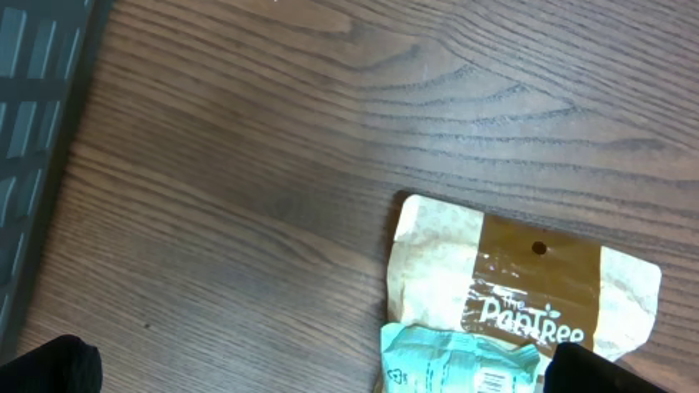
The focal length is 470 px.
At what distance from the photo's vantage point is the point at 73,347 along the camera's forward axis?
8.6 centimetres

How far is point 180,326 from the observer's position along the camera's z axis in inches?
11.28

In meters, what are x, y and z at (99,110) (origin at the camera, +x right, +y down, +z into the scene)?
(-0.148, -0.051, 0.263)

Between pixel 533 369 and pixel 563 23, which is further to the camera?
pixel 563 23

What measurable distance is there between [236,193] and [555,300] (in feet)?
0.605

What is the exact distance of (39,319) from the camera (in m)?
0.286

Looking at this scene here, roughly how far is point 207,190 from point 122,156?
5.5 centimetres

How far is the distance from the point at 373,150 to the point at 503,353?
0.128m

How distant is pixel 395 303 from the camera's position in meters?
0.262

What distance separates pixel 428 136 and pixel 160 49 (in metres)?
0.160

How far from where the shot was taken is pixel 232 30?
25.7 cm

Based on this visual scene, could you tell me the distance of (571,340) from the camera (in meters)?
0.245

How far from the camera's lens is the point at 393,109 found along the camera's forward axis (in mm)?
265

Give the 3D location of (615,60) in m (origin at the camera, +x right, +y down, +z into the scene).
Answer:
(0.144, -0.074, 0.261)

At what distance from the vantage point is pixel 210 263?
279mm

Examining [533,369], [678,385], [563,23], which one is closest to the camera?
[533,369]

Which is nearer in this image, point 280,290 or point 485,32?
point 485,32

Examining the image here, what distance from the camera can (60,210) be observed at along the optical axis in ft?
0.895

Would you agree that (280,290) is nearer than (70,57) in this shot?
No

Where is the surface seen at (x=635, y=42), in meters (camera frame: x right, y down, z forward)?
(0.153, -0.083, 0.260)

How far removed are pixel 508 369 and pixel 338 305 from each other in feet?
0.330

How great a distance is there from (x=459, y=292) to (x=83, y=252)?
22.6cm

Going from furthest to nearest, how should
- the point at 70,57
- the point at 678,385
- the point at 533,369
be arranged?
the point at 678,385 → the point at 533,369 → the point at 70,57
